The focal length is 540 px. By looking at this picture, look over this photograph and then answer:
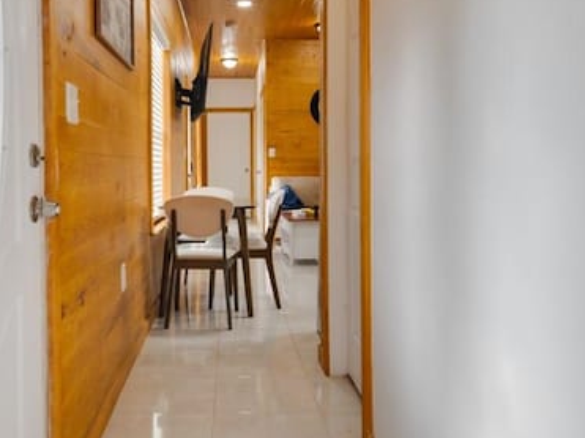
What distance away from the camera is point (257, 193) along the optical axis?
9545 mm

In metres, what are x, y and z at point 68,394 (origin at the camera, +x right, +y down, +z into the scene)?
(-0.71, 0.56, 1.69)

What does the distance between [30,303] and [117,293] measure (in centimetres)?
114

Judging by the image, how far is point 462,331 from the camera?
1.27 metres

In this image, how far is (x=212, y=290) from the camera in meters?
4.00

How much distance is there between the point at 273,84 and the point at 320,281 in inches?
188

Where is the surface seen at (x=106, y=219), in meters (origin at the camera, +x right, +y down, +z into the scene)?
(-0.80, 0.00, 2.24)

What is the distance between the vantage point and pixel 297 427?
233 centimetres

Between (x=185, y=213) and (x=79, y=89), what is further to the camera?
(x=185, y=213)

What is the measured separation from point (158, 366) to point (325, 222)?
119 centimetres

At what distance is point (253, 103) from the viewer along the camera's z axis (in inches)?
405

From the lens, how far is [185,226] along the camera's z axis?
361 centimetres

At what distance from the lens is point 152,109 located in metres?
3.76

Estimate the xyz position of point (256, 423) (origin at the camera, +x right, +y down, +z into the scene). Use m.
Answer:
(-0.16, 0.85, 2.35)

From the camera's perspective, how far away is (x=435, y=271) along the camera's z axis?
1.41m

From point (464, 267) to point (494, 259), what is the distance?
5.8 inches

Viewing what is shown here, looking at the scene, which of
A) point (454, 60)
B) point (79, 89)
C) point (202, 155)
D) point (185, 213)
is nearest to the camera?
point (454, 60)

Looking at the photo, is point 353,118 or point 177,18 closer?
point 353,118

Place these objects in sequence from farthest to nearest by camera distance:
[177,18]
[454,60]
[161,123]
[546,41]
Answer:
[177,18] > [161,123] > [454,60] > [546,41]

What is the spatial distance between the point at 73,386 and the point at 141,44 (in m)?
2.16

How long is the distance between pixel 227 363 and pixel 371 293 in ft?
4.31

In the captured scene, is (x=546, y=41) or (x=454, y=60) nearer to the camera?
(x=546, y=41)

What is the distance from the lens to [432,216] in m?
1.42
